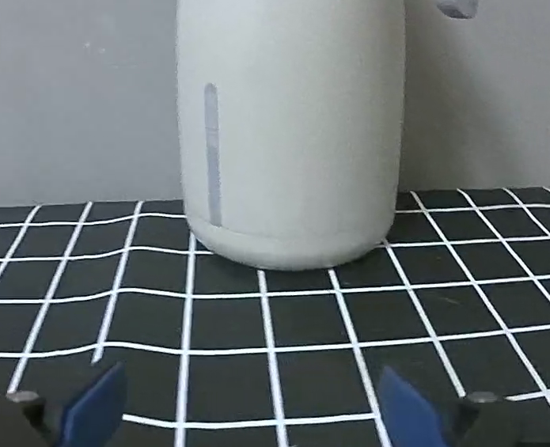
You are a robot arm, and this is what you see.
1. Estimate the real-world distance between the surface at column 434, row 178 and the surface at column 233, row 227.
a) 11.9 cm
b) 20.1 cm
b
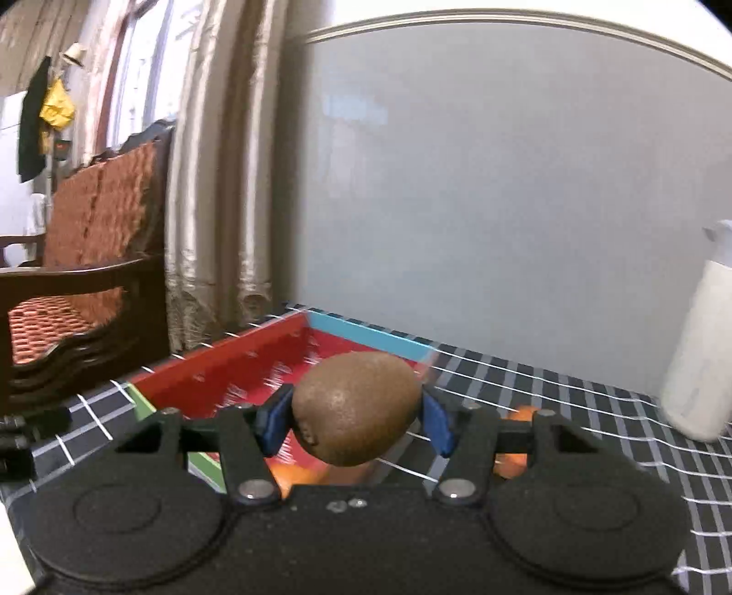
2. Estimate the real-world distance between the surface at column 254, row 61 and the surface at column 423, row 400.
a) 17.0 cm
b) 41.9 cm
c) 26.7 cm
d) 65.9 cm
d
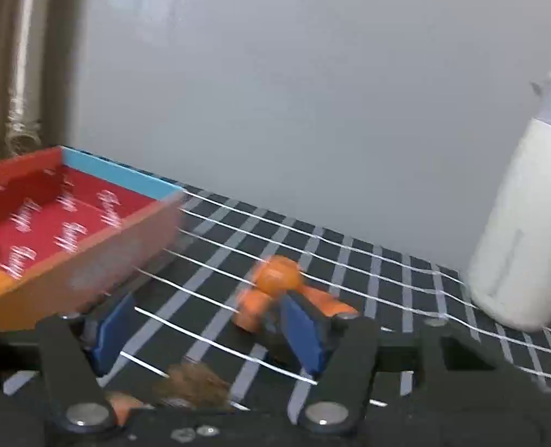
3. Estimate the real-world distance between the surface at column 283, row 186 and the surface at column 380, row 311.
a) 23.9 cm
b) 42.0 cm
a
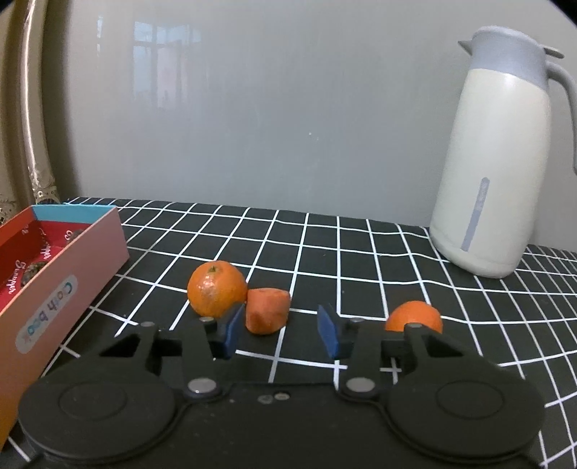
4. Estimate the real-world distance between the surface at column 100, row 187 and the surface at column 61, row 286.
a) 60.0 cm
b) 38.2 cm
b
